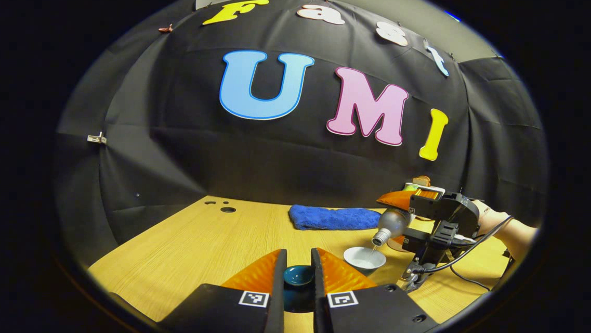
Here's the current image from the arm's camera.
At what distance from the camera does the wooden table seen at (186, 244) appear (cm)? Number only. 24.7
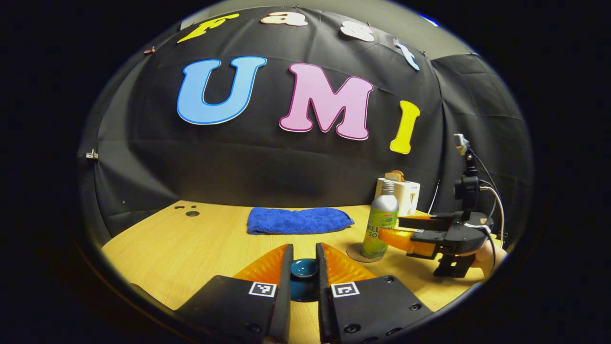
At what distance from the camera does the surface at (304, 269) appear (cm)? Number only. 10.0
